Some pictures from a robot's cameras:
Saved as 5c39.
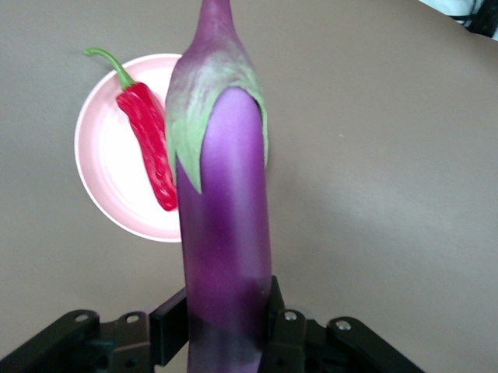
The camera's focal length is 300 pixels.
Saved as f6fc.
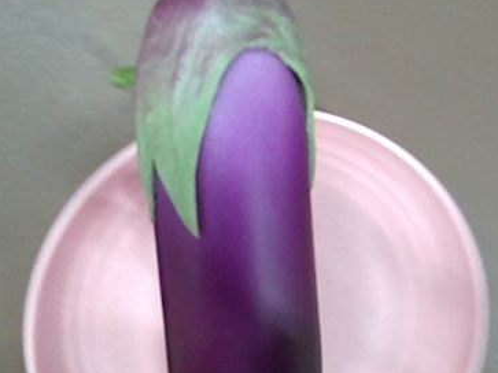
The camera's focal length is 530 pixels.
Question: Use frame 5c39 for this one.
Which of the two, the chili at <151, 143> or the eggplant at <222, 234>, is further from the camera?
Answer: chili

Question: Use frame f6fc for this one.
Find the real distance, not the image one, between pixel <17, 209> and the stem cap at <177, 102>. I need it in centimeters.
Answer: 16.8

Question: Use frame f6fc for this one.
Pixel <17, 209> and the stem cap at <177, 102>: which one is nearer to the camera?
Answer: stem cap at <177, 102>

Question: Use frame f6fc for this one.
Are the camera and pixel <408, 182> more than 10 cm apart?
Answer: yes

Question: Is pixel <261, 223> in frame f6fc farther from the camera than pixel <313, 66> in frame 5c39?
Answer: no

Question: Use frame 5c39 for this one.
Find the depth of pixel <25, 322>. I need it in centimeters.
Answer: 34.8

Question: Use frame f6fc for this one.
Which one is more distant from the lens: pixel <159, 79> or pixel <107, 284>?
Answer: pixel <107, 284>

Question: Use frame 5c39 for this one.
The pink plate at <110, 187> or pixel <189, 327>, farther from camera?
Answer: pink plate at <110, 187>

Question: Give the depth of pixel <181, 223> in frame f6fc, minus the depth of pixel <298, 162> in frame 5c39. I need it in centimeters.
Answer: -26.0

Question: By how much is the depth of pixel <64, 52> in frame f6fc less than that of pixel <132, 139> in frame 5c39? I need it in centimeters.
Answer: 9.7

